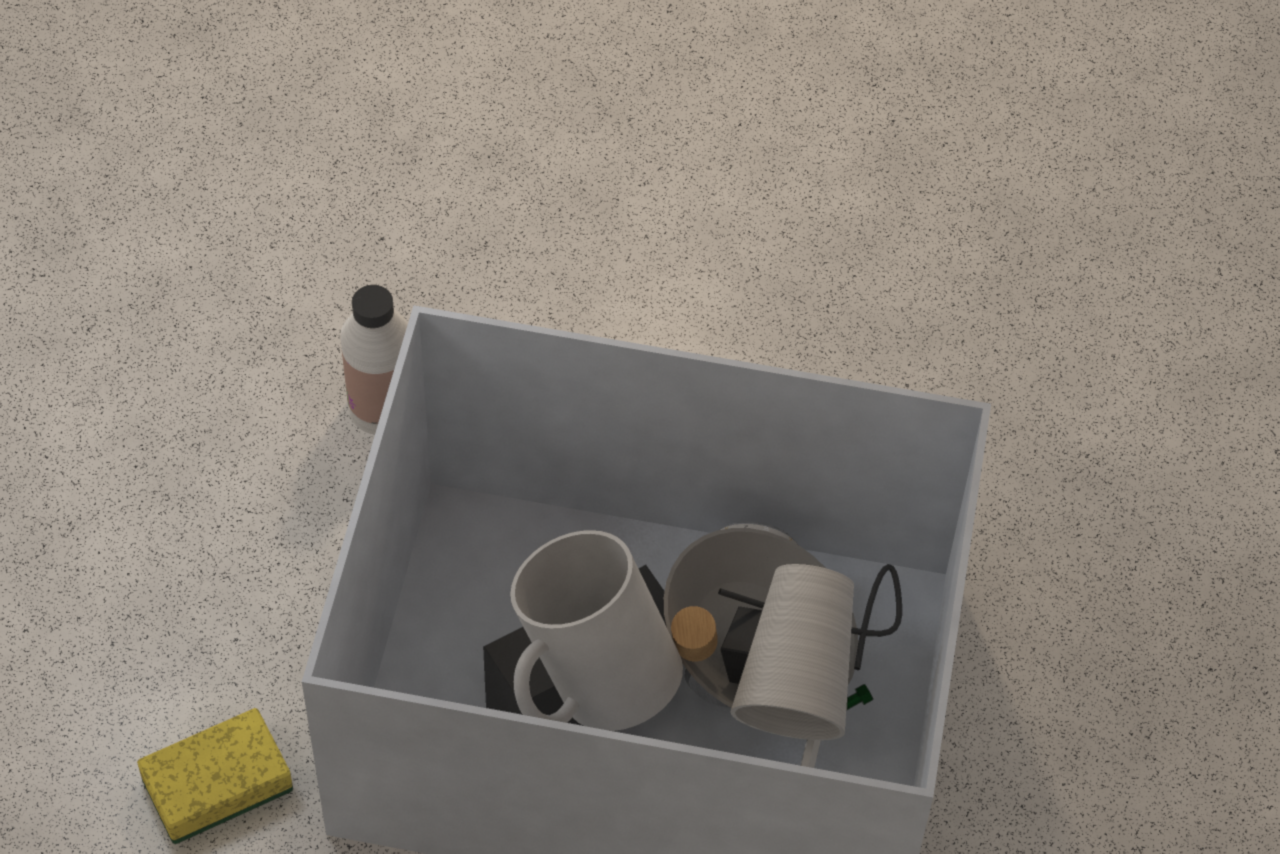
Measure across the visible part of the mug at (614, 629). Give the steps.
True size: about 9.6 cm
Endpoints: (527, 632), (666, 628)
Apparent size = sqrt((666 - 527)^2 + (632 - 628)^2) = 139 px
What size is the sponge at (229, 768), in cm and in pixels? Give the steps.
True size: about 9.2 cm
Endpoints: (153, 803), (277, 747)
Apparent size = sqrt((277 - 153)^2 + (803 - 747)^2) = 136 px
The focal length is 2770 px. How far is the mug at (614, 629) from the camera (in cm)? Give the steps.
Distance from the camera = focal length * true size / apparent size = 2770 * 9.6 / 139 = 191.3 cm
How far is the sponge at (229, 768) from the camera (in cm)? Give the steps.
Distance from the camera = focal length * true size / apparent size = 2770 * 9.2 / 136 = 187.4 cm
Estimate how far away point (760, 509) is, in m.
2.024
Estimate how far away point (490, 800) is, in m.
1.827
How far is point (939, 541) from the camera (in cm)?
201.4
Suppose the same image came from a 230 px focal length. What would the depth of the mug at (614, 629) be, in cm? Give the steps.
Distance from the camera = focal length * true size / apparent size = 230 * 9.6 / 139 = 15.9 cm
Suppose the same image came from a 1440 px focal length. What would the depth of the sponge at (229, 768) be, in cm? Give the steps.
Distance from the camera = focal length * true size / apparent size = 1440 * 9.2 / 136 = 97.4 cm
